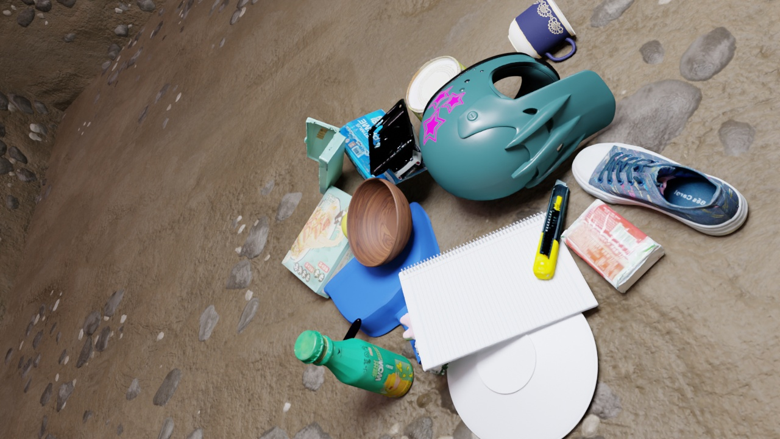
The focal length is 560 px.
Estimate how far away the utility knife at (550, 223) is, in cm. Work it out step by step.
Edge pixels: (561, 181), (542, 280)
True size parallel to the image plane ≈ 14.6 cm
Size in the image = √((561 − 542)² + (280 − 181)²) = 101 px
Distance = focal length × true size ÷ size in the image = 560 × 14.6 ÷ 101 = 81.0 cm
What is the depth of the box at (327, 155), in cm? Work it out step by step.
Edge pixels: (326, 123), (321, 193)
True size parallel to the image plane ≈ 14.1 cm
Size in the image = √((326 − 321)² + (193 − 123)²) = 70 px
Distance = focal length × true size ÷ size in the image = 560 × 14.1 ÷ 70 = 112.8 cm
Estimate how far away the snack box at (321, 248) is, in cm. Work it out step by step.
Edge pixels: (351, 196), (300, 280)
True size parallel to the image plane ≈ 19.7 cm
Size in the image = √((351 − 300)² + (280 − 196)²) = 98 px
Distance = focal length × true size ÷ size in the image = 560 × 19.7 ÷ 98 = 112.6 cm
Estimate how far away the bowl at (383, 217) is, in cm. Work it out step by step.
Edge pixels: (376, 177), (376, 266)
True size parallel to the image plane ≈ 14.9 cm
Size in the image = 266 − 177 = 89 px
Distance = focal length × true size ÷ size in the image = 560 × 14.9 ÷ 89 = 93.8 cm
